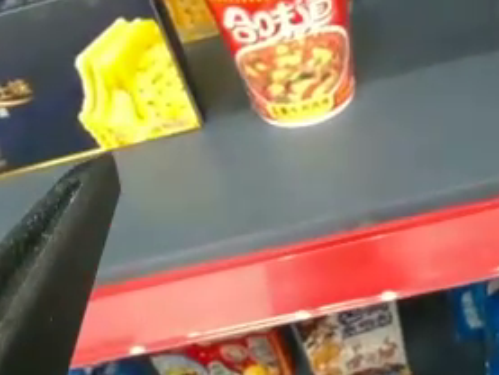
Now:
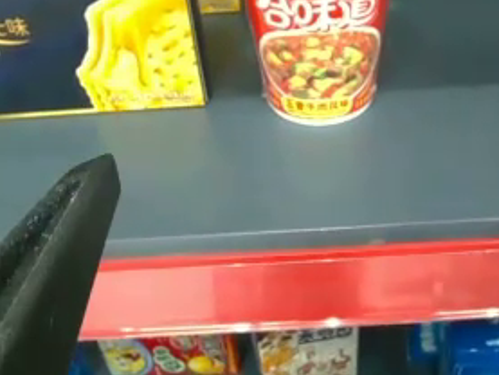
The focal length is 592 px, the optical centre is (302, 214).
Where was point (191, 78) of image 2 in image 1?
[183, 103]
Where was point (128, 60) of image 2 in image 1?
[122, 98]
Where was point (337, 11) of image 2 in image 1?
[297, 17]
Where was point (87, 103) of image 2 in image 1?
[94, 144]
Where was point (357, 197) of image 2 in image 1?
[347, 185]
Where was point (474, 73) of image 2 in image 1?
[451, 48]
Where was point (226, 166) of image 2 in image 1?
[224, 179]
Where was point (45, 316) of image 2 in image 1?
on the gripper
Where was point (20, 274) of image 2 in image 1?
on the gripper
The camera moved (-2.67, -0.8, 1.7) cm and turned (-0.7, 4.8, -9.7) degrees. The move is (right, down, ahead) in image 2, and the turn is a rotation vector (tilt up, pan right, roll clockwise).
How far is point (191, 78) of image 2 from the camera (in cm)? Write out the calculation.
Match in image 1: (183, 103)
Lens distortion: small
With the camera's turn undone = (183, 103) rotated by (0.7, -4.8, 9.7) degrees = (152, 70)
Disparity in x = 152 - 191 = -39 px
Pixels from centre = 152 - 302 = -150 px
Depth = (focal length · move right - pixels from centre · move ahead) / disparity = (592 · (-2.67) - (-150) · 1.7) / (-39) = (-1580.64 - (-255)) / (-39) = -1325.64 / (-39) = 34.0 cm
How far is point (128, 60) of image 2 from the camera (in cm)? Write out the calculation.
Match in image 1: (122, 98)
Lens distortion: small
With the camera's turn undone = (122, 98) rotated by (0.7, -4.8, 9.7) degrees = (90, 53)
Disparity in x = 90 - 128 = -38 px
Pixels from centre = 90 - 302 = -212 px
Depth = (focal length · move right - pixels from centre · move ahead) / disparity = (592 · (-2.67) - (-212) · 1.7) / (-38) = (-1580.64 - (-360.4)) / (-38) = -1220.24 / (-38) = 32.1 cm
